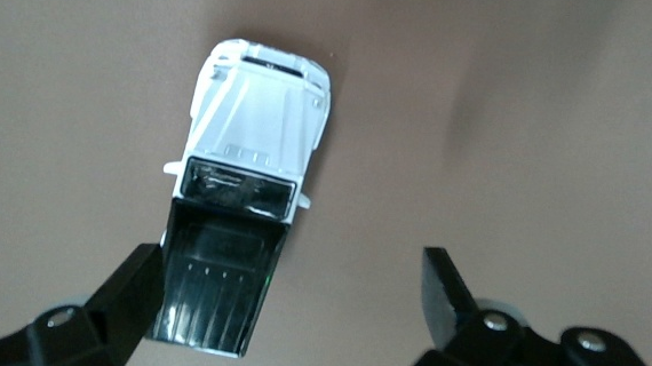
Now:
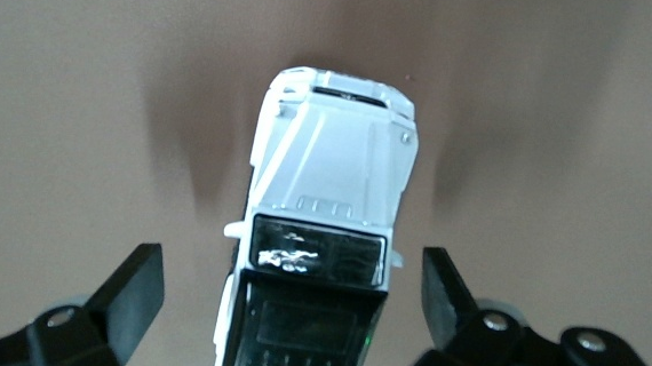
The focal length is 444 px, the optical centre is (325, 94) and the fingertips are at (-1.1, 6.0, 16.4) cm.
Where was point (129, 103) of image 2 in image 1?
[94, 59]
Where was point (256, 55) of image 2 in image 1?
[204, 27]
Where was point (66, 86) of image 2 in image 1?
[40, 41]
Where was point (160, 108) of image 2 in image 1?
[121, 66]
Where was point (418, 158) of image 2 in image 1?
[330, 122]
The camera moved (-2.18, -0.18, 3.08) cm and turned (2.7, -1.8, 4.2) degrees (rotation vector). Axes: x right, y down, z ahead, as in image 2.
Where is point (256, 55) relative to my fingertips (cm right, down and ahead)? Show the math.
Same point in image 1: (204, 27)
Lens distortion: small
Without the rotation = (204, 27) rotated by (-2.7, 1.8, -4.2) degrees = (216, 57)
Parallax in x = 216 − 256 = -40 px
Pixels from centre = 216 − 325 = -109 px
Depth = (focal length × move right − pixels from centre × move ahead) / parallax = (444 × (-2.18) − (-109) × 3.08) / (-40) = (-967.92 − (-335.72)) / (-40) = -632.2 / (-40) = 15.8 cm
Right of the camera = (x − centre x) × depth / focal length = (256 − 325) × 15.8 / 444 = -2.5 cm
Down from the camera = (y − centre y) × depth / focal length = (55 − 94) × 15.8 / 444 = -1.4 cm
Offset = (right, down, depth) − fingertips = (-2.5, -1.4, 15.8) − (-1.1, 6.0, 16.4) = (-1.4, -7.4, -0.6) cm
Between the fingers? no
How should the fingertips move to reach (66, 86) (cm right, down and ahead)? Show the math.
Same point in image 1: (40, 41)
Lens distortion: small
Without the rotation = (40, 41) rotated by (-2.7, 1.8, -4.2) degrees = (58, 83)
Parallax in x = 58 − 66 = -8 px, too small to triangulate
Estimated depth ≈ 15.7 cm
Right of the camera = (x − centre x) × depth / focal length = (66 − 325) × 15.7 / 444 = -9.2 cm
Down from the camera = (y − centre y) × depth / focal length = (86 − 94) × 15.7 / 444 = -0.3 cm
Offset = (right, down, depth) − fingertips = (-9.2, -0.3, 15.7) − (-1.1, 6.0, 16.4) = (-8.1, -6.3, -0.7) cm
Between the fingers? no
